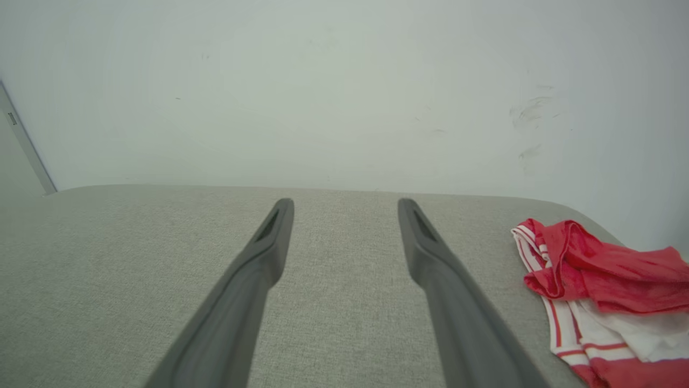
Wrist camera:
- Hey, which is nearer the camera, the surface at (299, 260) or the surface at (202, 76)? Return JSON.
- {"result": "surface at (299, 260)"}
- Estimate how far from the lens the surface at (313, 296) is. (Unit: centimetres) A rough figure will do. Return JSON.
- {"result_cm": 26}
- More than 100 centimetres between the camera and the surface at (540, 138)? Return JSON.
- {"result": false}
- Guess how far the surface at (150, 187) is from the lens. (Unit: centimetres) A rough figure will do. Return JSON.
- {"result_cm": 59}
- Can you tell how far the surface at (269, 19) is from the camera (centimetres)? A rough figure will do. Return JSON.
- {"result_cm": 57}
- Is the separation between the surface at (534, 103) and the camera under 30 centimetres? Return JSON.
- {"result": false}
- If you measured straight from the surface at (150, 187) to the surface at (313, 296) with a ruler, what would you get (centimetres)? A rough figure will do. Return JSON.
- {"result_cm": 53}
